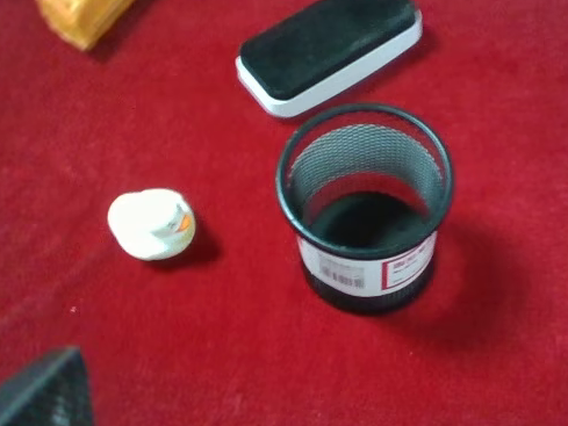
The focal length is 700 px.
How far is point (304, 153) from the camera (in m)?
0.378
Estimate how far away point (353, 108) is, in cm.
36.8
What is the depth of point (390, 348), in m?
0.405
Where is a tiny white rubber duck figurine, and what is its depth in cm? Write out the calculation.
Position in the image: (150, 222)
Opposite edges: (113, 232), (193, 217)
Size in pixels = √((193 − 113)² + (232 − 217)²) = 81 px
Real size ≈ 4.9 cm
Depth = focal length × real size / size in pixels = 700 × 4.9 / 81 = 42.3 cm
